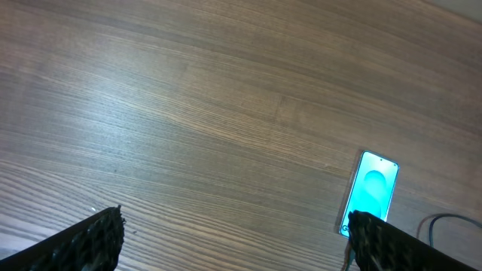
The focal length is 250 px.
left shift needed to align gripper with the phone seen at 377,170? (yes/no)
No
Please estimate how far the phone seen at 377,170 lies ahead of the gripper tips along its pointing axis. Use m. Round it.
0.27 metres more.
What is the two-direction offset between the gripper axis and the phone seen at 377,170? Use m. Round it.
Go 0.23 metres right and 0.16 metres down.
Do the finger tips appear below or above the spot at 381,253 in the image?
In the image, the finger tips are above the spot at 381,253.
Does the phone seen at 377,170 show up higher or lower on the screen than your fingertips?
The phone seen at 377,170 is higher in the image.
